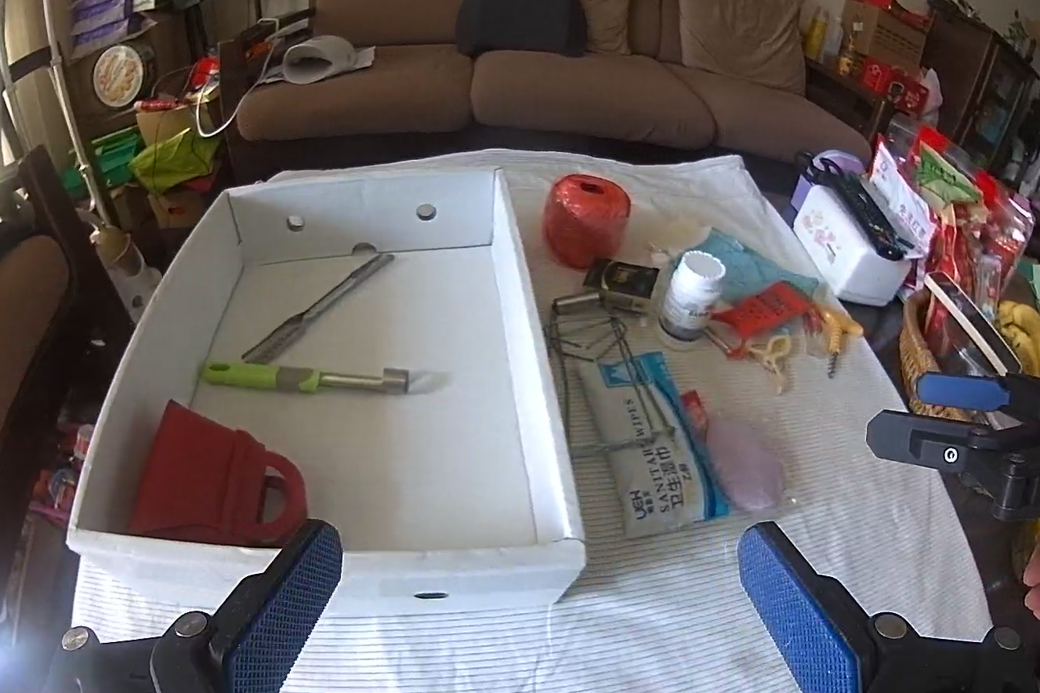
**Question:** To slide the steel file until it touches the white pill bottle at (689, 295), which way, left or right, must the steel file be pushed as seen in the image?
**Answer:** Right

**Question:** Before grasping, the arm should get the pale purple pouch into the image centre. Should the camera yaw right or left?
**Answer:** Right

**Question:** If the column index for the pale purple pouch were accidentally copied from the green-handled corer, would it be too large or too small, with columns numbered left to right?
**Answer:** Too small

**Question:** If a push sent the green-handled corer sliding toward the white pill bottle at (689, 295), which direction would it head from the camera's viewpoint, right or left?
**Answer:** Right

